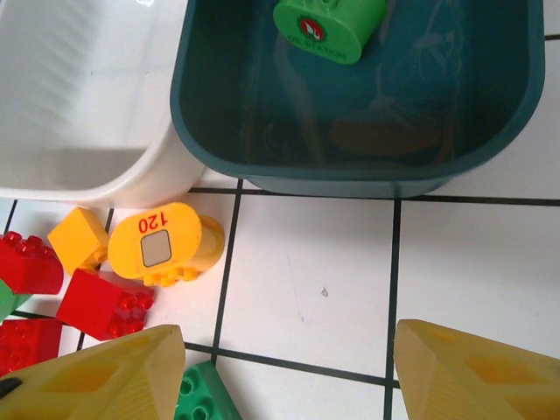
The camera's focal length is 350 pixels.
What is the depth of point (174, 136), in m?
0.181
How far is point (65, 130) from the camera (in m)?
0.280
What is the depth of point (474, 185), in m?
0.189
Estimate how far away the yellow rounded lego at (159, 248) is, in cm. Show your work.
Actual span ≈ 6.8 cm
Opposite edges: (111, 264), (222, 228)
Apparent span = √((222 - 111)² + (264 - 228)²) = 117 px
Distance from the camera = focal length × actual span / apparent span = 350 × 6.8 / 117 = 20.3 cm
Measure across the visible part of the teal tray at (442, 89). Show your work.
Actual span ≈ 15.9 cm
Opposite edges: (171, 98), (539, 98)
Apparent span = 539 - 171 = 368 px
